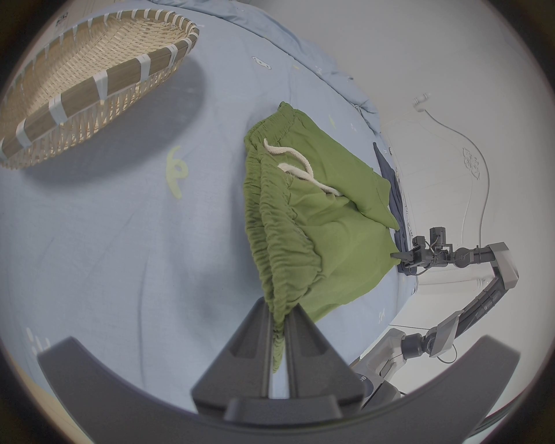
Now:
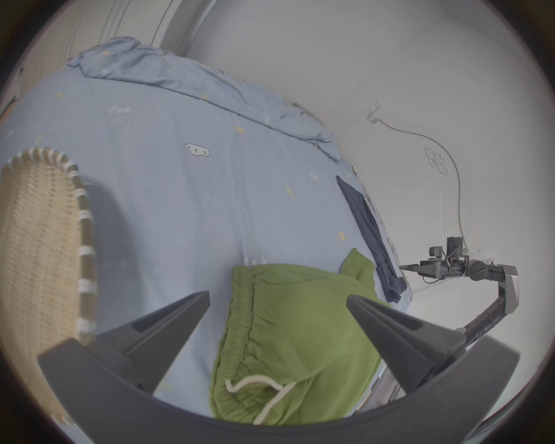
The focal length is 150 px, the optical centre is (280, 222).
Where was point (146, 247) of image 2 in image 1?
[212, 89]
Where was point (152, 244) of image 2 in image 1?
[218, 90]
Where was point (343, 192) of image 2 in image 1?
[378, 158]
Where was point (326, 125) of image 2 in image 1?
[372, 104]
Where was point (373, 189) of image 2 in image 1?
[404, 172]
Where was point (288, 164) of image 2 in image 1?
[333, 107]
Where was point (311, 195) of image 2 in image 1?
[349, 137]
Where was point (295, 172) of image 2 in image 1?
[339, 115]
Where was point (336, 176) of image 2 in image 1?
[374, 142]
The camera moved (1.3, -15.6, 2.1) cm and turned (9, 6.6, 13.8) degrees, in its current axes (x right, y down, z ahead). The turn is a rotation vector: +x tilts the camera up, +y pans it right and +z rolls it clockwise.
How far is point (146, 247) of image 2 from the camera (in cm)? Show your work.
Match in image 1: (212, 89)
Lens distortion: too large to triangulate
Depth by eye ~ 13.9 cm
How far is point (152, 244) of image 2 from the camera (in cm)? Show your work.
Match in image 1: (218, 90)
Lens distortion: too large to triangulate
Depth by eye ~ 14.7 cm
